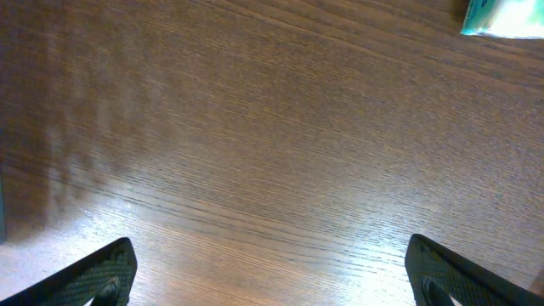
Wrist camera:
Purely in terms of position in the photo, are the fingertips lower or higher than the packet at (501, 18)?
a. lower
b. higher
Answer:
a. lower
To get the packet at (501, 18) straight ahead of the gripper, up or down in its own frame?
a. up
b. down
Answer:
a. up
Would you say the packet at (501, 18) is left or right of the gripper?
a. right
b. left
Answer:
a. right
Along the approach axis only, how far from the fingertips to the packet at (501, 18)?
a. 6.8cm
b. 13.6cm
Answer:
a. 6.8cm
